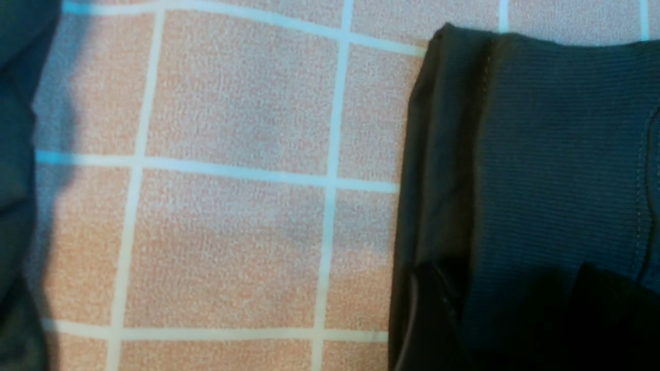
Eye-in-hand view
Input: Depth of the surface at <585, 243> from the viewer? Roughly is fine.
Output: 11 centimetres
Input: For this image, determine the depth of the surface at <575, 118>. Roughly is fine.
Output: 12 centimetres
Input: distance camera the surface at <440, 253>
Roughly is fine.
Output: 11 centimetres
Input: Report the depth value at the surface at <205, 284>. Roughly is fine.
Output: 11 centimetres
Input: Range to the surface at <254, 287>? Roughly is fine.
Output: 11 centimetres
Input: Could you estimate how far the surface at <201, 54> is from the camera? Roughly is fine.
Output: 12 centimetres
